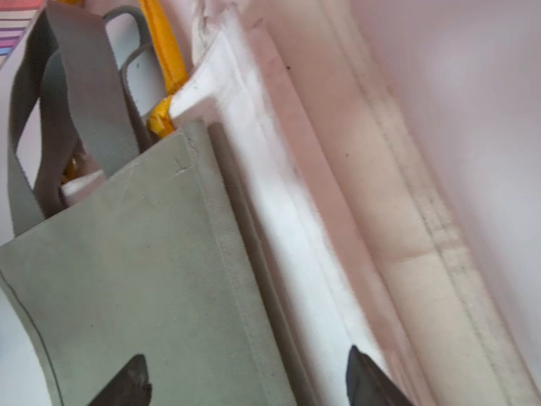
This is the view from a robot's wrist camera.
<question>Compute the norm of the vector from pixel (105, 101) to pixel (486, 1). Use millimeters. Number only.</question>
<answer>224</answer>
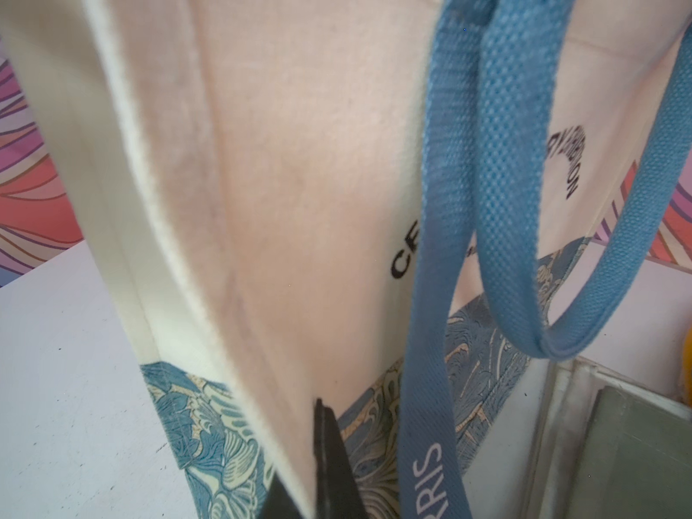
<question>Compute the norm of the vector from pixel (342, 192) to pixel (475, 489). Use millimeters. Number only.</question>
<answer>268</answer>
